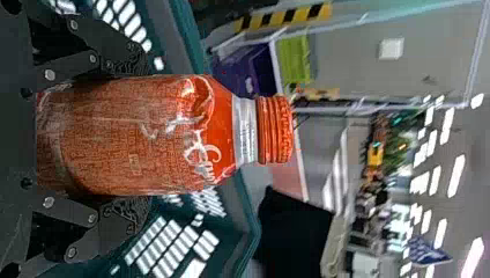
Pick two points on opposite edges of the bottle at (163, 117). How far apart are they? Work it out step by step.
Physical size: about 6.6 cm
Endpoints: (163, 75), (165, 193)
Apparent size = sqrt((165 - 163)^2 + (193 - 75)^2) = 118 px
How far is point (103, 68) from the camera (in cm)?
13.1
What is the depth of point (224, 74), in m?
1.683
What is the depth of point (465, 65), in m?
1.519
